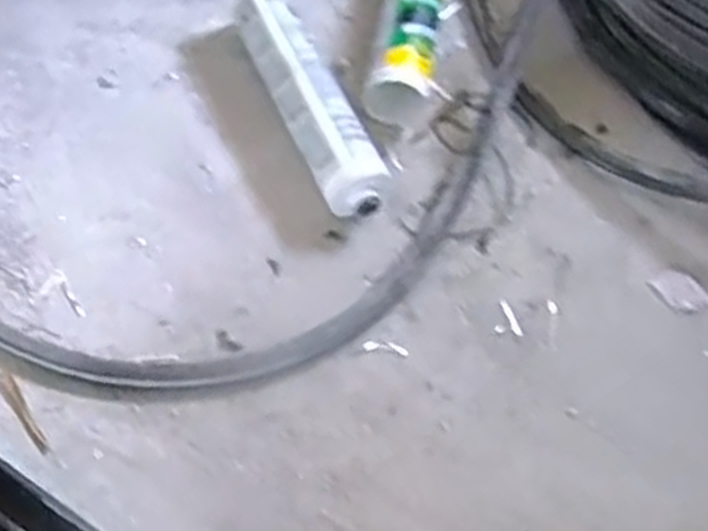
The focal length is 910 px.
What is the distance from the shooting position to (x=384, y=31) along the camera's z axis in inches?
28.90

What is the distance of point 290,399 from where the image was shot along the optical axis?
60.4cm

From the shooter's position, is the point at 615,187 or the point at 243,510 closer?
the point at 243,510

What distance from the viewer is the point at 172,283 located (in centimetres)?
63.8

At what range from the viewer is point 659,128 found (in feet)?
2.50

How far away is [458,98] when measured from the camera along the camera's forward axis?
0.77 metres

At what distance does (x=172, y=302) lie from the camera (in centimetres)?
63.1

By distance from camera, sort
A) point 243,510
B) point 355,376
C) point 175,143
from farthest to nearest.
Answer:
point 175,143, point 355,376, point 243,510

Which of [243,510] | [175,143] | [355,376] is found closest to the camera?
[243,510]

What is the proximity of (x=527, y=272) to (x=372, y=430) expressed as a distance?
17.5cm

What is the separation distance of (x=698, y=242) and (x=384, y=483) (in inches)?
12.44

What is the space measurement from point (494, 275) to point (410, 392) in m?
0.12

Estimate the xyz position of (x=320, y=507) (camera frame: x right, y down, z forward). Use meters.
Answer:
(-0.021, 0.154, 0.571)

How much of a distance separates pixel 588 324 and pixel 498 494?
0.500 feet

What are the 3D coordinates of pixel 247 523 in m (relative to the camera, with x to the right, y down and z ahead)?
(-0.066, 0.162, 0.556)

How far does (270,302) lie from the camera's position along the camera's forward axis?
644 millimetres

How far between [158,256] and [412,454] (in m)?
0.23

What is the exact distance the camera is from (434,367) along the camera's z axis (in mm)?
634

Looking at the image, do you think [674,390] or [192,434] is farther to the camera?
[674,390]

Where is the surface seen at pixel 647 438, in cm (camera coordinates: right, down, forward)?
(19.3, 11.6, 62.4)

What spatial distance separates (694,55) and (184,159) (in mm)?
400

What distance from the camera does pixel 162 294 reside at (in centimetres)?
63.3

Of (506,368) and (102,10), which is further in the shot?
(102,10)
